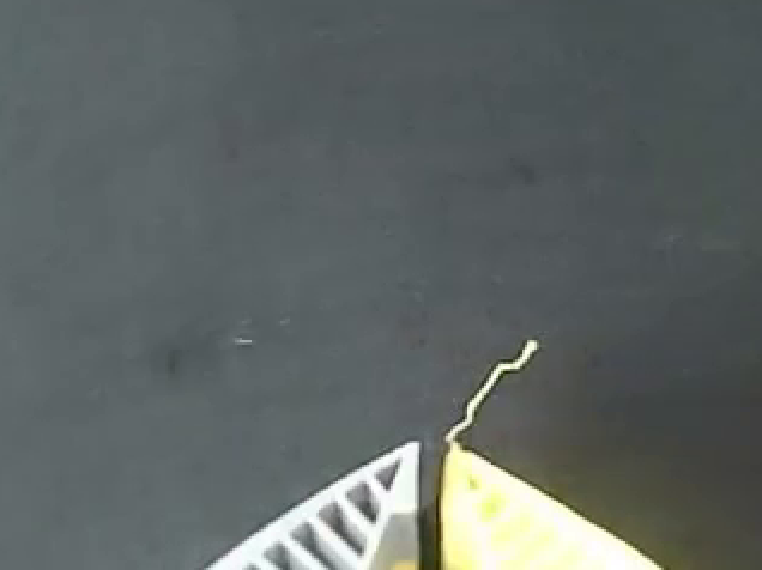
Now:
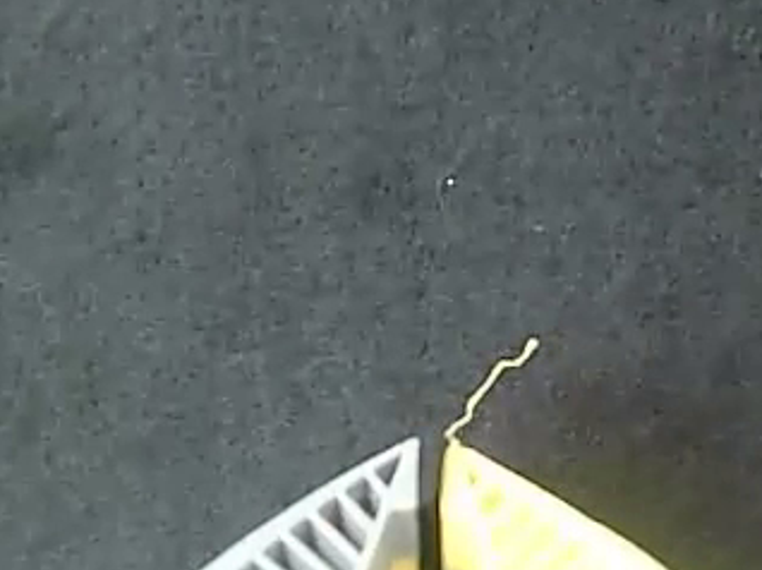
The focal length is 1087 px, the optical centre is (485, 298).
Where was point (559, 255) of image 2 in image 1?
[372, 390]
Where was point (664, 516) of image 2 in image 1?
out of view
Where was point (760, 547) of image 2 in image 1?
out of view
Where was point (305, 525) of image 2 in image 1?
on the gripper
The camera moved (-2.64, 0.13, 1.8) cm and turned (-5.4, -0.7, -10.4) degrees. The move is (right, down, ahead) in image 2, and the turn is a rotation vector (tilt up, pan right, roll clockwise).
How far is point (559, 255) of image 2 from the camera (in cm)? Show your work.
Same point in image 1: (372, 390)
Lens distortion: small
With the camera's turn undone = (372, 390) rotated by (5.4, 0.7, 10.4) degrees = (380, 267)
Disparity in x = 380 - 559 = -179 px
Pixels from centre = 380 - 485 = -105 px
Depth = (focal length · move right - pixels from centre · move ahead) / disparity = (1087 · (-2.64) - (-105) · 1.8) / (-179) = (-2869.68 - (-189)) / (-179) = -2680.68 / (-179) = 15.0 cm
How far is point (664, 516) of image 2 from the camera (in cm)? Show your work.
Same point in image 1: out of view, so can't triangulate
Depth ≈ 14.3 cm
